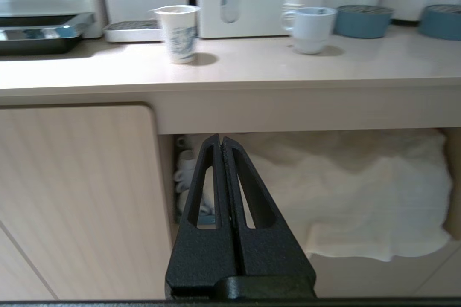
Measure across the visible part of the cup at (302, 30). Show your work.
True size ~ 8.6 cm
Edges: (286, 30), (332, 30)
Apparent size = 332 - 286 = 46 px
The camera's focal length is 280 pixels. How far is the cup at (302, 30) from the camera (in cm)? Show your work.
Depth = focal length * true size / apparent size = 280 * 8.6 / 46 = 52.3 cm
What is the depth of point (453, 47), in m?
0.58
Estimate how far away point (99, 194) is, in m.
0.61
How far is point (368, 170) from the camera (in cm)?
73.7
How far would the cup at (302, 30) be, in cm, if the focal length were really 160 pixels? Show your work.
Depth = focal length * true size / apparent size = 160 * 8.6 / 46 = 29.9 cm
